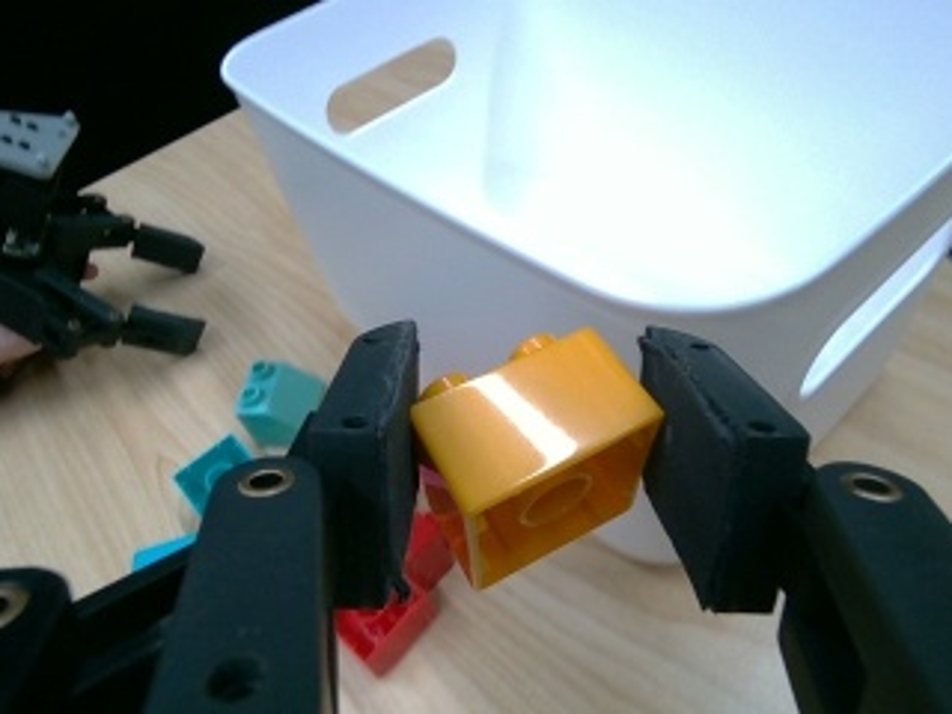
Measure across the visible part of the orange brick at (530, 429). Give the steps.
True size: about 2.9 cm
Edge pixels: (499, 367), (583, 534)
Size in the image = sqrt((583 - 499)^2 + (534 - 367)^2) = 187 px
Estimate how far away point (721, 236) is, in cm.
33.1
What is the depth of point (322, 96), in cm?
31.3
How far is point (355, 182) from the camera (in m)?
0.203
